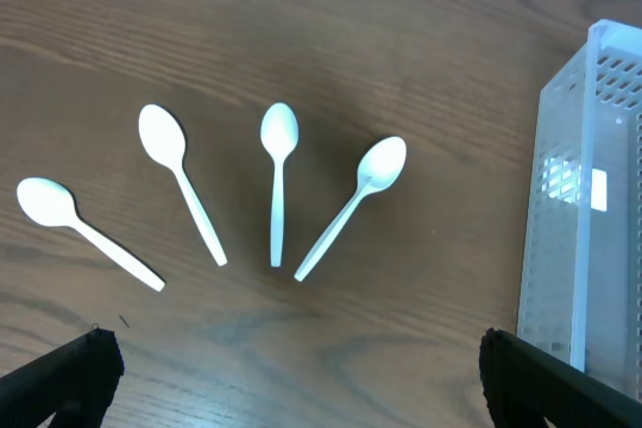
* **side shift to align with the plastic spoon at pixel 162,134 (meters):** 0.126 left
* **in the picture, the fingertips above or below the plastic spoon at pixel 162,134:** below
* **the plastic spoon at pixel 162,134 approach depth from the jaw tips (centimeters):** 28.9
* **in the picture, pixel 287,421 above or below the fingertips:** below
